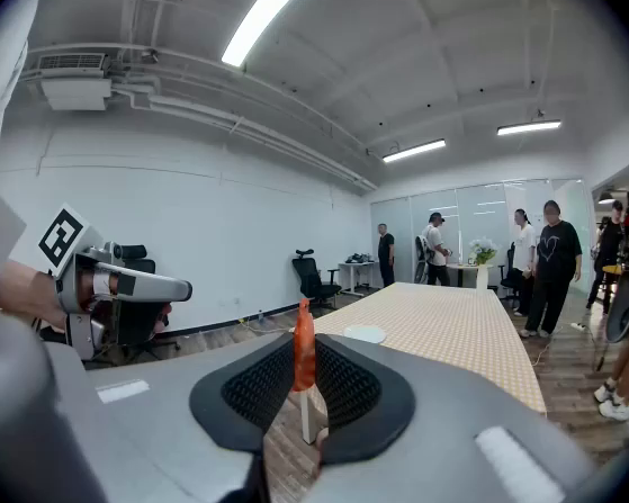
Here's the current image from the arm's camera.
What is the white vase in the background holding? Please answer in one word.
Flowers
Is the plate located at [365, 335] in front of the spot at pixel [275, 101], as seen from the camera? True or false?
True
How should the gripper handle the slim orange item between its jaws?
It should hold the item with gentle, steady pressure so that it is neither crushed nor dropped.
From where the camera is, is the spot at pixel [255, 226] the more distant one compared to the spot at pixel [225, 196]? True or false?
True
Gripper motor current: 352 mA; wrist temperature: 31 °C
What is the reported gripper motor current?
352 mA
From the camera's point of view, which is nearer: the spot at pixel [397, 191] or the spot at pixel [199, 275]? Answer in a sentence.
Checking the spot at pixel [397, 191] against the spot at pixel [199, 275], the one with less depth is the spot at pixel [199, 275].
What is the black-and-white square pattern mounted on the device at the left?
A fiducial marker
